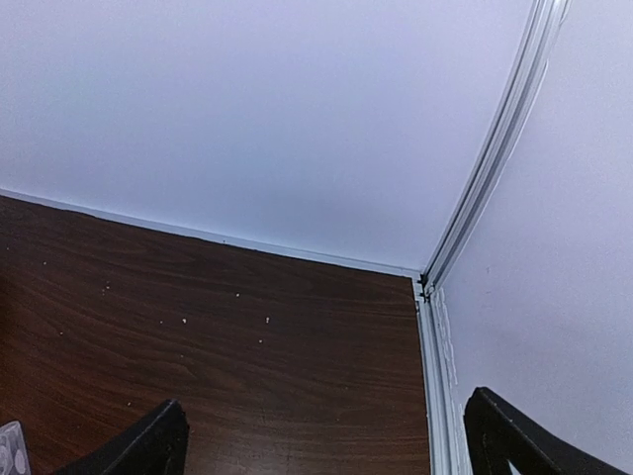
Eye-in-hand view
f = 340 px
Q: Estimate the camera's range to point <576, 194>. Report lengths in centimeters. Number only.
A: 27.3
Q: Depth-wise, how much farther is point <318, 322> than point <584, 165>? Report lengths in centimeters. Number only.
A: 18.7
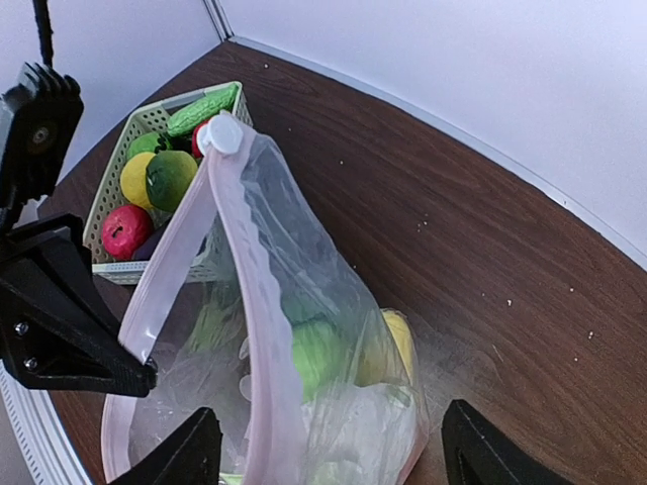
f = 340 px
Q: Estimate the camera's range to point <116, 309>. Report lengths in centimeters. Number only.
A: 41.4
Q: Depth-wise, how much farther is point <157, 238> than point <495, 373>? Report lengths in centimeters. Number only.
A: 6.6
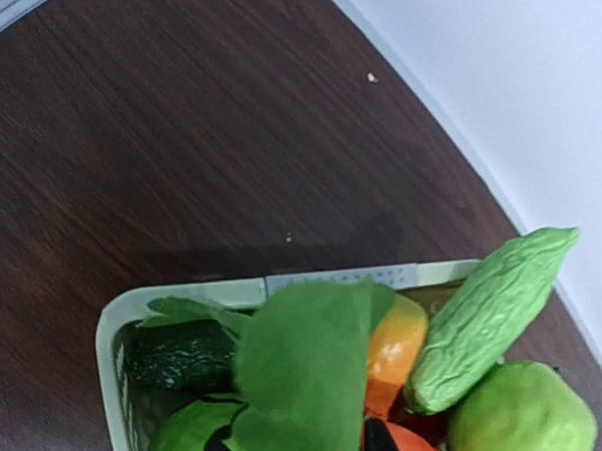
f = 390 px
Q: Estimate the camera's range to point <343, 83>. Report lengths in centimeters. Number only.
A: 29.3
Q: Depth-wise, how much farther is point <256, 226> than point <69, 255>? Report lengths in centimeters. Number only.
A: 5.2
